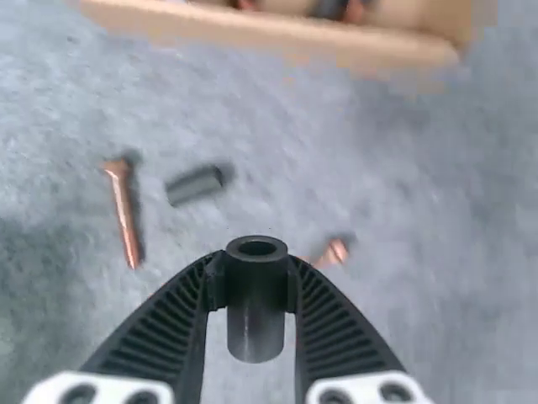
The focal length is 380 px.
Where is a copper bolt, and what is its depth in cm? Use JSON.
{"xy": [116, 168], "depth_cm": 24.2}
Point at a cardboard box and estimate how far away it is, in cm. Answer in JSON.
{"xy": [414, 44], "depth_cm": 17.2}
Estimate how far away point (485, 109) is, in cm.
24.4
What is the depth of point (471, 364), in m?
0.27
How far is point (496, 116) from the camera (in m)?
0.24
